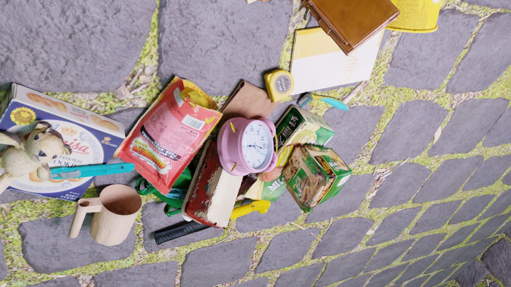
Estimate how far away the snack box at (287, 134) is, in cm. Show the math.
Opposite edges: (310, 112), (238, 199)
Real size parallel to the image plane ≈ 26.3 cm
Size in pixels = sqrt((310 - 238)^2 + (199 - 112)^2) = 113 px
Focal length ≈ 370 px
Distance = focal length * real size / size in pixels = 370 * 26.3 / 113 = 86.1 cm
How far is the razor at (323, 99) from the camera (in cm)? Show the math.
Opposite edges: (297, 103), (348, 107)
Real size parallel to the image plane ≈ 11.5 cm
Size in pixels = sqrt((348 - 297)^2 + (107 - 103)^2) = 51 px
Distance = focal length * real size / size in pixels = 370 * 11.5 / 51 = 83.4 cm
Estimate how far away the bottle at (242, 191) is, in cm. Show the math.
Opposite edges: (185, 220), (256, 176)
Real size parallel to the image plane ≈ 19.0 cm
Size in pixels = sqrt((256 - 185)^2 + (220 - 176)^2) = 84 px
Distance = focal length * real size / size in pixels = 370 * 19.0 / 84 = 83.7 cm
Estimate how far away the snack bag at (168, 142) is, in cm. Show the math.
Opposite edges: (202, 90), (141, 175)
Real size parallel to the image plane ≈ 19.3 cm
Size in pixels = sqrt((202 - 141)^2 + (175 - 90)^2) = 105 px
Distance = focal length * real size / size in pixels = 370 * 19.3 / 105 = 68.0 cm
